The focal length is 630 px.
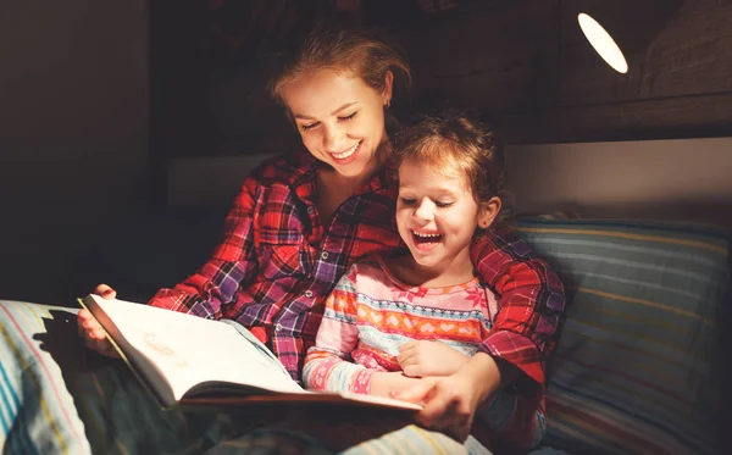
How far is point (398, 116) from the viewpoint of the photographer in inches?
58.3

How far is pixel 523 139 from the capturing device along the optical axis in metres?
1.32

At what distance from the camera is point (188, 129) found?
232 cm

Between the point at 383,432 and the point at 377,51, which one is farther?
the point at 377,51

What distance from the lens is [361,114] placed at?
120 cm

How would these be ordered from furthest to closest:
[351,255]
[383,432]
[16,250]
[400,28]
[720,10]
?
1. [16,250]
2. [400,28]
3. [351,255]
4. [720,10]
5. [383,432]

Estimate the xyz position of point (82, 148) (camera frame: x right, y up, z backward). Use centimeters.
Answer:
(-103, 29, -228)

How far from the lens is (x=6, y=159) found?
2.11m

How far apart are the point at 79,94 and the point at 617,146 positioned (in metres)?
1.89

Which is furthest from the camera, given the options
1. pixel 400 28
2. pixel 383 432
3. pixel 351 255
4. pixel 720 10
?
pixel 400 28

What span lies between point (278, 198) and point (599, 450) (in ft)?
2.60

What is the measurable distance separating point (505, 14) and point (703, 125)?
0.46m

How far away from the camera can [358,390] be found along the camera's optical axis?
0.95 m

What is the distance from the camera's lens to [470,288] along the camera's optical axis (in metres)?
1.03

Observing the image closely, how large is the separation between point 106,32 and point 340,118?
153cm

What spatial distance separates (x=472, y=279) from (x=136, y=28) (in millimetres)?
1906

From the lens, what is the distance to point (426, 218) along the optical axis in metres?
0.98

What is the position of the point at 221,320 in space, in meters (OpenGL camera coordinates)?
(-0.31, -0.20, -1.33)

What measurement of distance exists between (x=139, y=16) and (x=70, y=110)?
462 mm

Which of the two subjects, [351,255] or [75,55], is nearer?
[351,255]

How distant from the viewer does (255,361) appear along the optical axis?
37.8 inches

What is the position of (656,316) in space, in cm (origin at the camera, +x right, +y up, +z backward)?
(42, -13, -89)

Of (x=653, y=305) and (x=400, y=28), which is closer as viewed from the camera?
(x=653, y=305)
